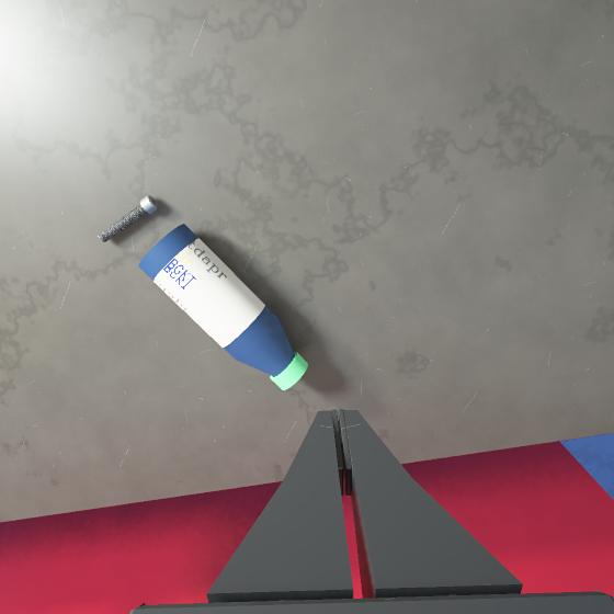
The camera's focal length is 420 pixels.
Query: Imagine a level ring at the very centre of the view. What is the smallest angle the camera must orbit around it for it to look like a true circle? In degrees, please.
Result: 16 deg
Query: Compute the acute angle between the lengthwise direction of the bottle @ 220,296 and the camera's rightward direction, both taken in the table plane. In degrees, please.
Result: 47 deg
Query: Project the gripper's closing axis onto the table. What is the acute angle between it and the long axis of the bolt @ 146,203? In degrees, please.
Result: 31 deg
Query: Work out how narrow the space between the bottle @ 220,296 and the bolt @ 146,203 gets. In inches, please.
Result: 0.9 inches
